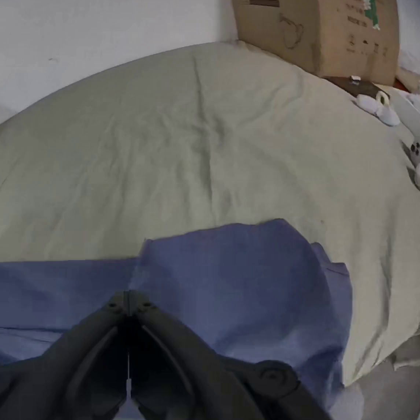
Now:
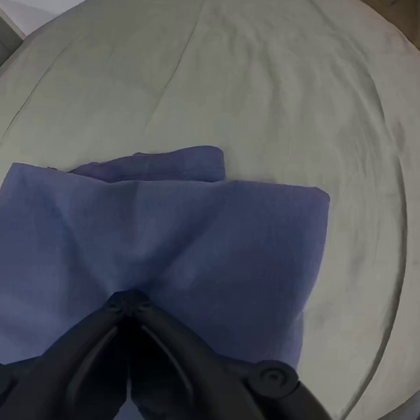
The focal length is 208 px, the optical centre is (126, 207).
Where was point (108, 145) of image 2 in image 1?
[32, 251]
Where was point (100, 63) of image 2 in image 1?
[35, 186]
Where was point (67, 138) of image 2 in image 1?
[13, 244]
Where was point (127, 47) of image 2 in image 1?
[52, 172]
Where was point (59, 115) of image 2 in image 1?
[9, 226]
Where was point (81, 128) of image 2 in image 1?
[20, 238]
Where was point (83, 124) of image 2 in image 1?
[21, 235]
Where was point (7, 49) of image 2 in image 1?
out of view
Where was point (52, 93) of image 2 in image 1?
[6, 206]
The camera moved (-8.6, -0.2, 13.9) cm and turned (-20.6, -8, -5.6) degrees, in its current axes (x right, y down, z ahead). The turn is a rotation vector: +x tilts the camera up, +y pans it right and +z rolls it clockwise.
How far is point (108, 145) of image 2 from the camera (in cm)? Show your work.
Match in image 1: (32, 251)
Lens distortion: too large to triangulate
Estimated depth ≈ 17.9 cm
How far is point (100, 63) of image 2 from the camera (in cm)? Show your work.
Match in image 1: (35, 186)
Lens distortion: too large to triangulate
Estimated depth ≈ 24.8 cm
